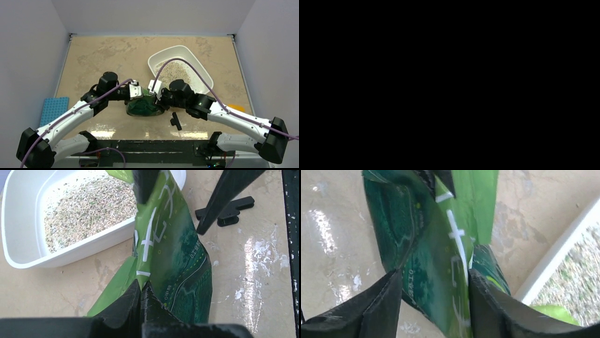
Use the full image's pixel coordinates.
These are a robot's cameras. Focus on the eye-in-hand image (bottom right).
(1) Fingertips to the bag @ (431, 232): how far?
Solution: That's about 3.1 centimetres.
